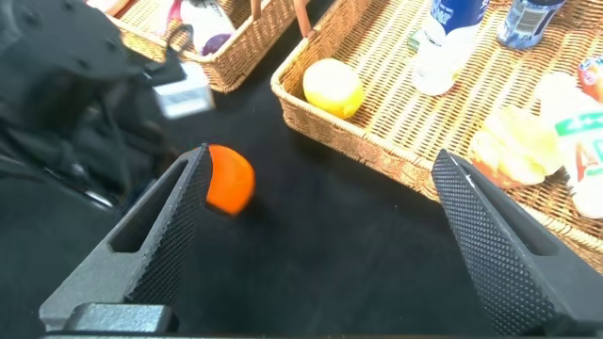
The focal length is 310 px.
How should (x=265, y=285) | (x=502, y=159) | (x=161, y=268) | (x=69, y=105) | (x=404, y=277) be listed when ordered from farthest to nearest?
(x=265, y=285) > (x=404, y=277) > (x=502, y=159) > (x=69, y=105) > (x=161, y=268)

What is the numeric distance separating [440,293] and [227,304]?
214 millimetres

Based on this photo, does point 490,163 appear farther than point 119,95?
Yes

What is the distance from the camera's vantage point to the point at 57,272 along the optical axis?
1.242 ft

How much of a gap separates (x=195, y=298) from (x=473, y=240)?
0.311 metres

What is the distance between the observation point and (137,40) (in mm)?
464

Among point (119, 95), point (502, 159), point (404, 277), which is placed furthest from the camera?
point (404, 277)

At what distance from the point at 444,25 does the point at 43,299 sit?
53.8 cm

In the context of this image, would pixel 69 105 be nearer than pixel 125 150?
Yes

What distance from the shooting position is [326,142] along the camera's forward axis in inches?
14.64

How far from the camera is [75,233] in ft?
1.308

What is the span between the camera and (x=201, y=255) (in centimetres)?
35.1

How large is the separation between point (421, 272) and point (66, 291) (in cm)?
29.6

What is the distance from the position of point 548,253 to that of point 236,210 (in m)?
0.266

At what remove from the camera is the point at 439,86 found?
0.360m

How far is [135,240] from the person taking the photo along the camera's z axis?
8.5 cm

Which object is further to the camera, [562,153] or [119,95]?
[562,153]

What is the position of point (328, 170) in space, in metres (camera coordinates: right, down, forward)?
(0.035, -0.002, 0.367)

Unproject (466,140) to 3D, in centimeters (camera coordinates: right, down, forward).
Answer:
(19.3, -3.6, 35.0)

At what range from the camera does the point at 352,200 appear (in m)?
0.345

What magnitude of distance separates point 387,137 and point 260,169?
0.161 m

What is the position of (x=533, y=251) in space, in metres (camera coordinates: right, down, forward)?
(0.064, 0.022, 0.083)

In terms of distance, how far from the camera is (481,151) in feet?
0.945
